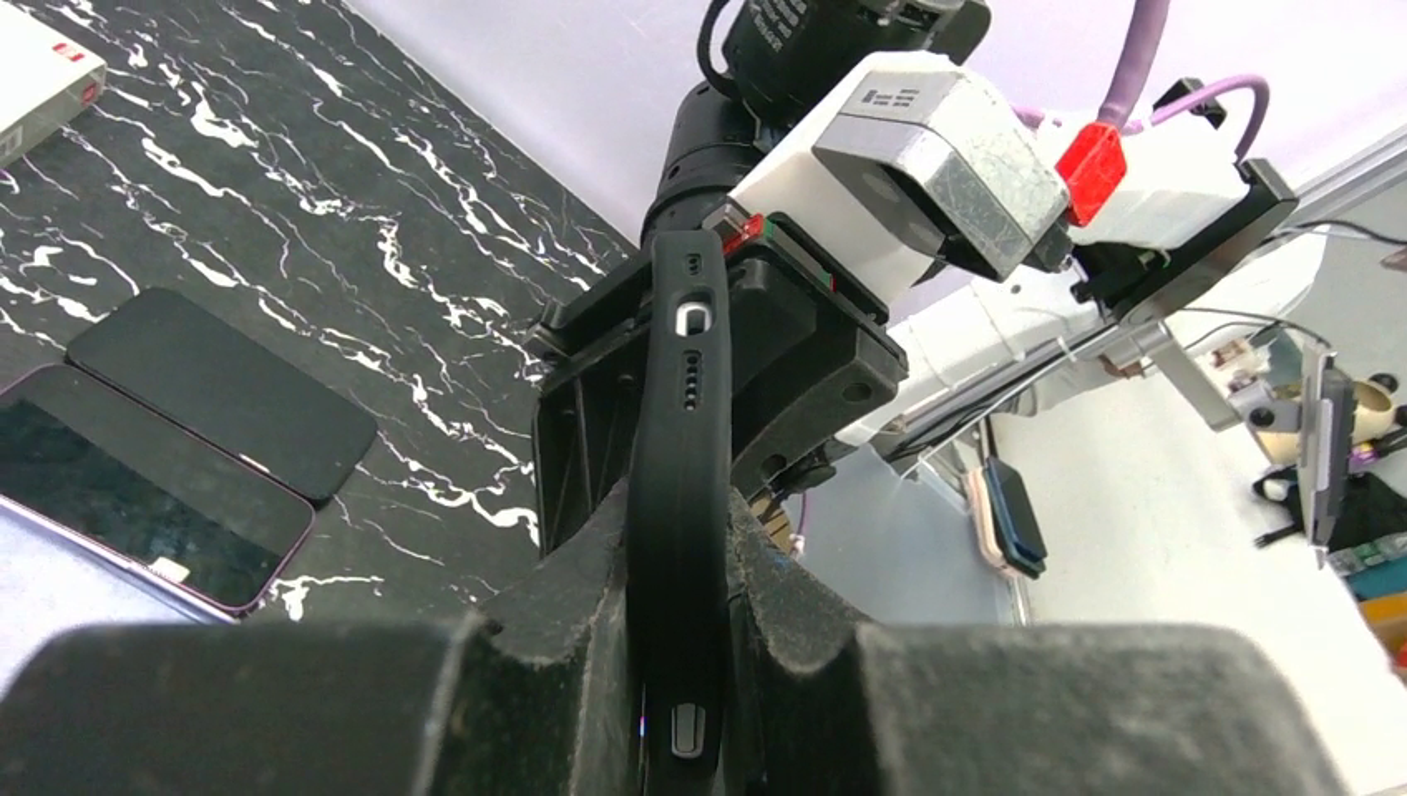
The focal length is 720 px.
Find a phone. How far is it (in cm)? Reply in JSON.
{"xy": [138, 493], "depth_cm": 34.6}
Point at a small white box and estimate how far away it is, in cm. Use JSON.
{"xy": [50, 70], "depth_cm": 39.5}
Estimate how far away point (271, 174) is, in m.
0.50
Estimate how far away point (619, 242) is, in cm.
75.2
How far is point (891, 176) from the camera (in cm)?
15.7
